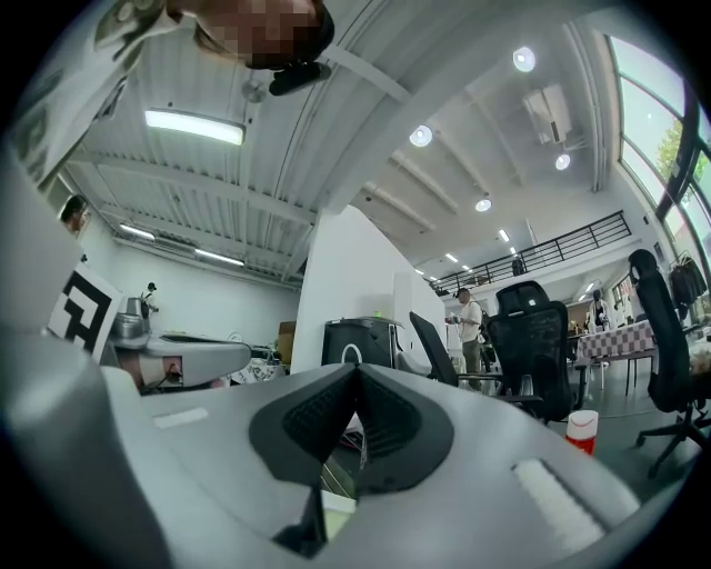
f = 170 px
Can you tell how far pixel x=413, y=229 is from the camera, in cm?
I'd say 689.6 centimetres.
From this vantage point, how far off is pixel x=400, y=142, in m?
The depth is 1.119 metres.
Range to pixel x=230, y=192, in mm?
I'd estimate 1754 millimetres.
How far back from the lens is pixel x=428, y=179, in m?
Close to 4.802 metres.
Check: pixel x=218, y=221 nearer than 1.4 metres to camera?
No
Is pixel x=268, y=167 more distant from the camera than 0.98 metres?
Yes
